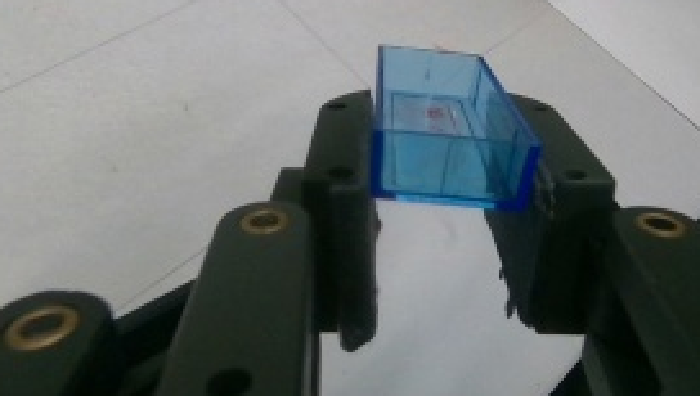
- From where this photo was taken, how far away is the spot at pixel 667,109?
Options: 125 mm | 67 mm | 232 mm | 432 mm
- 232 mm
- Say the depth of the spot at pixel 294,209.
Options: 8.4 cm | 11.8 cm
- 8.4 cm
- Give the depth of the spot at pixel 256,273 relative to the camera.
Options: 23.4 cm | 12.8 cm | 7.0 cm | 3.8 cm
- 7.0 cm
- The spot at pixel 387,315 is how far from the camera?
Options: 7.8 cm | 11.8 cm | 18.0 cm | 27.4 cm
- 18.0 cm
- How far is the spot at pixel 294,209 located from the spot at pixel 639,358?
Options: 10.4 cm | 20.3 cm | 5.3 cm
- 5.3 cm
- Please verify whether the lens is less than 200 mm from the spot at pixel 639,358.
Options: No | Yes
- Yes
